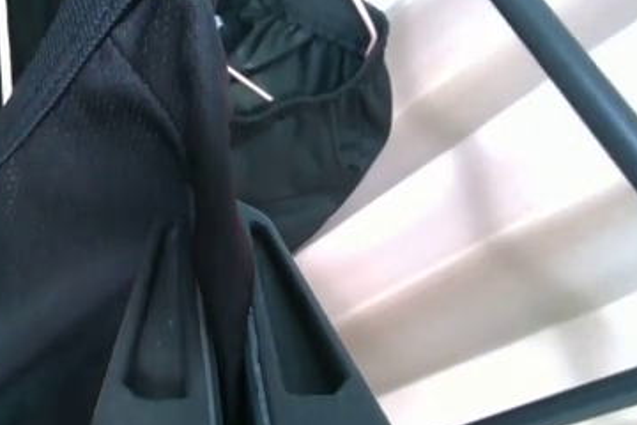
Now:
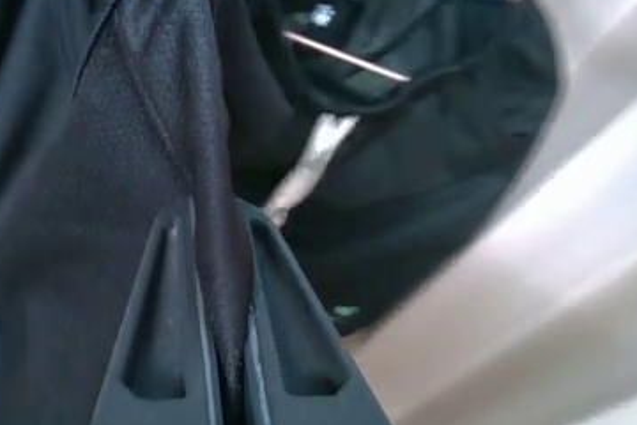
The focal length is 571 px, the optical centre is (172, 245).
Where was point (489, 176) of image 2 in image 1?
[319, 196]
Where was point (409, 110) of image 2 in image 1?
[269, 127]
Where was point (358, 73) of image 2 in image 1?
[234, 84]
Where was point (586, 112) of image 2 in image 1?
[400, 158]
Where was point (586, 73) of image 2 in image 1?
[402, 126]
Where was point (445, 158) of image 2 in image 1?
[290, 173]
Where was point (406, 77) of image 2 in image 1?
[271, 97]
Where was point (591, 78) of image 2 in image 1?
[408, 131]
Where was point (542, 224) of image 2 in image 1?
[353, 242]
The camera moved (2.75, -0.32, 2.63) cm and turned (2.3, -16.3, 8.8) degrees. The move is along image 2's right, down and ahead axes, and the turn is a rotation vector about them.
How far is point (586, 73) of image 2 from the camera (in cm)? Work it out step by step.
Match in image 1: (402, 126)
Lens distortion: small
Corrected for the turn = (402, 126) rotated by (-2.3, 16.3, -8.8) degrees = (593, 78)
Parallax in x = 593 - 586 = 7 px, too small to triangulate
Depth by eye ≈ 49.5 cm
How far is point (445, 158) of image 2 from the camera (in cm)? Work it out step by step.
Match in image 1: (290, 173)
Lens distortion: small
Corrected for the turn = (290, 173) rotated by (-2.3, 16.3, -8.8) degrees = (461, 158)
Parallax in x = 461 - 445 = 16 px
Pixels from centre = 461 - 172 = 289 px
Depth = (focal length * move right - pixels from centre * move ahead) / parallax = (571 * 2.75 - 289 * 2.63) / 16 = (1570.25 - 760.07) / 16 = 810.18 / 16 = 50.6 cm
